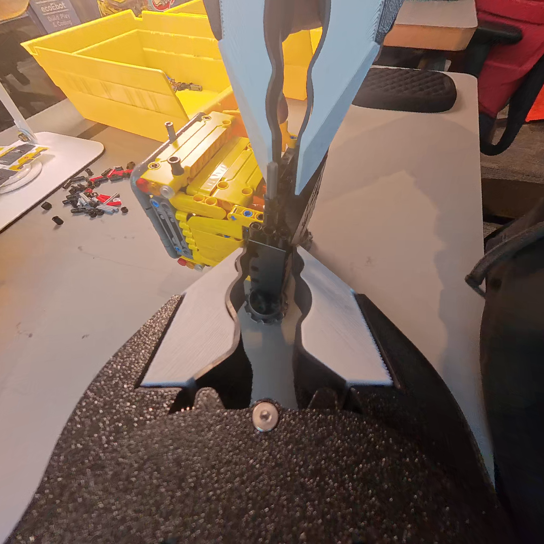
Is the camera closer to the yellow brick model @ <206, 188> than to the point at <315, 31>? Yes.
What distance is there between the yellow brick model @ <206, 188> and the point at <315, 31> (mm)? 522 mm.
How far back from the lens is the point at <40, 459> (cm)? 15.7 cm.
